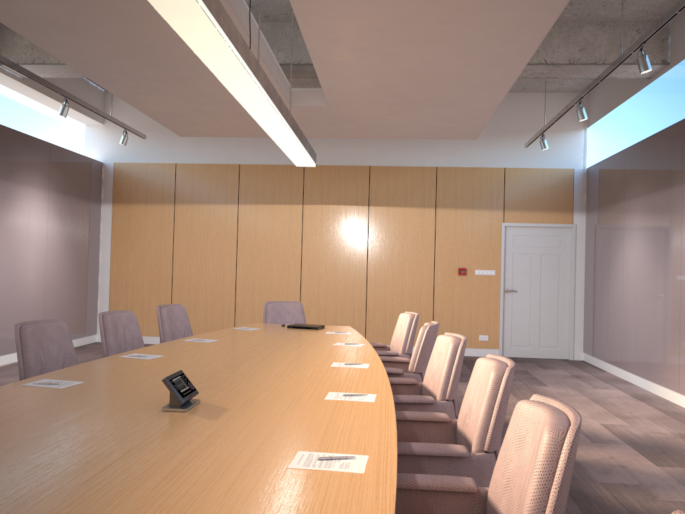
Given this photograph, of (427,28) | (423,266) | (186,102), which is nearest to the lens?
(427,28)

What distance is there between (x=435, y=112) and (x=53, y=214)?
572 cm

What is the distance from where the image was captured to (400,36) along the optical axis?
4423 mm

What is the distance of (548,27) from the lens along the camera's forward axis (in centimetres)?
418

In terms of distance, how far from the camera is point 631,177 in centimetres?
766

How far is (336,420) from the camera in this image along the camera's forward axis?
92.9 inches

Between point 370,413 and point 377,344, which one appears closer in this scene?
point 370,413

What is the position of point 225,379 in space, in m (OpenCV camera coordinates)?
(-0.63, 0.65, 3.16)

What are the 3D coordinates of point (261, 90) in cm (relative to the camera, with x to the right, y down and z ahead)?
(-48, -100, 354)

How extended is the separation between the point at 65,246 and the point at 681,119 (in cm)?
836

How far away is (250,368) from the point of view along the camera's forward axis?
3.51m

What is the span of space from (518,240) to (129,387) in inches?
305

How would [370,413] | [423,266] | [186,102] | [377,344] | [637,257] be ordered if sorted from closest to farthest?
[370,413]
[377,344]
[186,102]
[637,257]
[423,266]

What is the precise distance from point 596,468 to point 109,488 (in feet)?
11.9

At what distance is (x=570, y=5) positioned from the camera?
6401mm

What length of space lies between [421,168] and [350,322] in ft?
9.01

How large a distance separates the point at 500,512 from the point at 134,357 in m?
2.62

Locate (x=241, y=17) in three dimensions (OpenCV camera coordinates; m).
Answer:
(-0.72, -1.72, 4.26)

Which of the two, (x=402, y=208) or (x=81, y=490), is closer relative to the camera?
(x=81, y=490)

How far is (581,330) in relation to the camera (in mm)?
9394

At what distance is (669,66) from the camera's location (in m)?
6.70

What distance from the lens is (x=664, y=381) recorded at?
6.62m

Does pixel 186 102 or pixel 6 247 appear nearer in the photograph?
pixel 186 102
